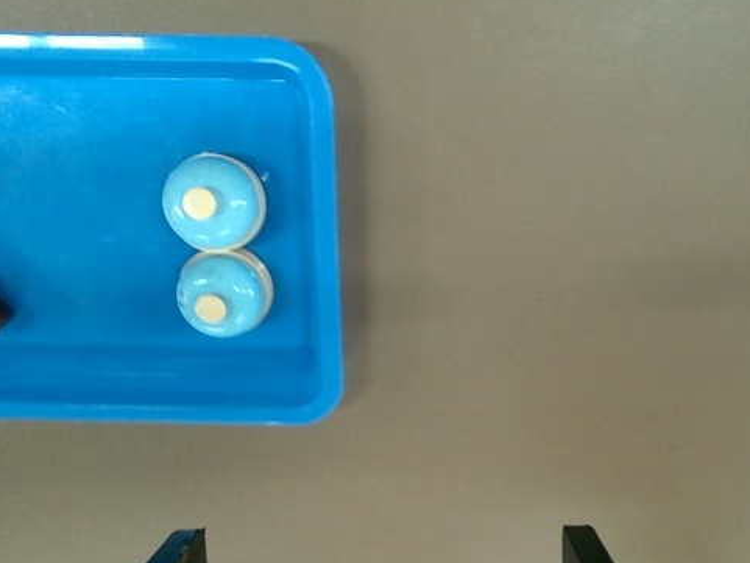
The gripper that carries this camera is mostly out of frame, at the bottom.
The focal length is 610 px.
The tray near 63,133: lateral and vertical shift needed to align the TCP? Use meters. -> 0.228 to the left, then 0.155 up
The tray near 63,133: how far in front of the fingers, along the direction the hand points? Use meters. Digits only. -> 0.257
